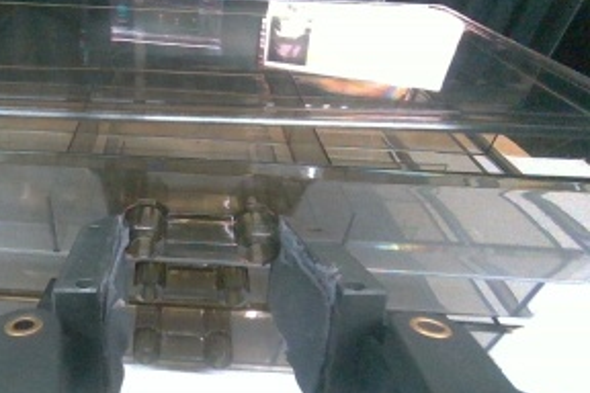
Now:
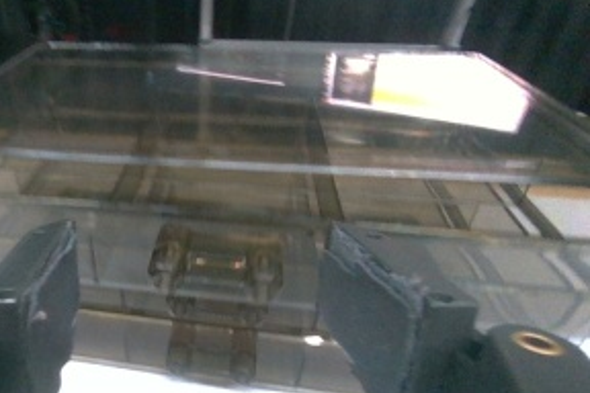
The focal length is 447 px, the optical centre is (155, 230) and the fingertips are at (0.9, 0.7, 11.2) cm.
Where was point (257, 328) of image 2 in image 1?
[232, 307]
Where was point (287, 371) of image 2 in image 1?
[264, 350]
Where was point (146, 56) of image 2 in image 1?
[78, 0]
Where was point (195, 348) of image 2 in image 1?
[164, 334]
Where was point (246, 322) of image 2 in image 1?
[220, 300]
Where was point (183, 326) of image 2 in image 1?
[148, 310]
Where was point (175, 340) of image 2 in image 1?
[140, 326]
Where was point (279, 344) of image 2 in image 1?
[256, 322]
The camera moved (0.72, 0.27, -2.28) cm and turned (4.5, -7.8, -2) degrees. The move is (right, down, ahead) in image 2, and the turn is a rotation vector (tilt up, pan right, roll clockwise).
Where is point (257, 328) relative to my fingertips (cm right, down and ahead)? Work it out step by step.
Match in image 1: (232, 307)
Lens distortion: small
With the camera's turn undone = (232, 307) rotated by (-4.5, 7.8, 2) degrees = (295, 351)
Shift in x = 295 − 257 = 38 px
Pixels from centre = 295 − 155 = 140 px
Depth = (focal length × move right − pixels from centre × move ahead) ÷ shift = (447 × 0.72 − 140 × (-2.28)) ÷ 38 = (321.84 − (-319.2)) ÷ 38 = 641.04 ÷ 38 = 16.9 cm
Right of the camera = (x − centre x) × depth ÷ focal length = (257 − 155) × 16.9 ÷ 447 = 3.9 cm
Down from the camera = (y − centre y) × depth ÷ focal length = (328 − 230) × 16.9 ÷ 447 = 3.7 cm
From the fingertips = (right, down, depth) − fingertips = (3.9, 3.7, 16.9) − (0.9, 0.7, 11.2) = (3.0, 3.0, 5.7) cm
Between the fingers? no
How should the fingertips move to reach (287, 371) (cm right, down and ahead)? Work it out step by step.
Match in image 1: (264, 350)
Lens distortion: small
With the camera's turn undone = (264, 350) rotated by (-4.5, 7.8, 2) degrees = (330, 400)
Shift in x = 330 − 287 = 43 px
Pixels from centre = 330 − 155 = 175 px
Depth = (focal length × move right − pixels from centre × move ahead) ÷ shift = (447 × 0.72 − 175 × (-2.28)) ÷ 43 = (321.84 − (-399)) ÷ 43 = 720.84 ÷ 43 = 16.8 cm
Right of the camera = (x − centre x) × depth ÷ focal length = (287 − 155) × 16.8 ÷ 447 = 5.0 cm
Down from the camera = (y − centre y) × depth ÷ focal length = (371 − 230) × 16.8 ÷ 447 = 5.3 cm
From the fingertips = (right, down, depth) − fingertips = (5.0, 5.3, 16.8) − (0.9, 0.7, 11.2) = (4.1, 4.6, 5.6) cm
Between the fingers? no
